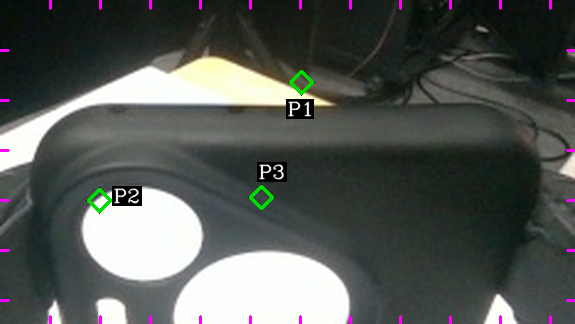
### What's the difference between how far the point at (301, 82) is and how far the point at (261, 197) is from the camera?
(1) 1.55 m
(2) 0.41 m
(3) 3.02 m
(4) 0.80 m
1

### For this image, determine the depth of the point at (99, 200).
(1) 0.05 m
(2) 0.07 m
2

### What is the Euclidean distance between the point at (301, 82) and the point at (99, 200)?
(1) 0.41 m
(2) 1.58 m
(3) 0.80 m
2

